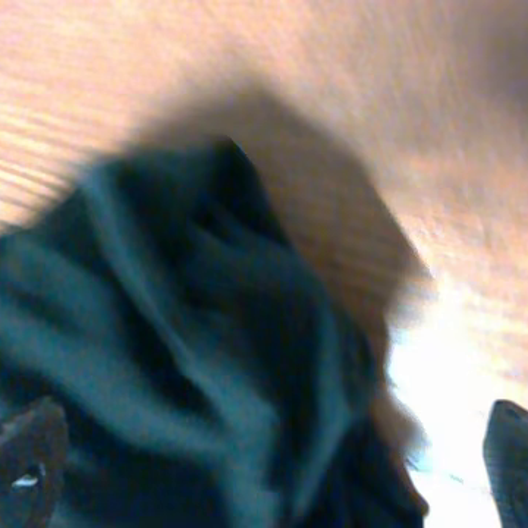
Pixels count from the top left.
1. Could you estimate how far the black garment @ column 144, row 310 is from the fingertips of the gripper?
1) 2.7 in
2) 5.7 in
1)
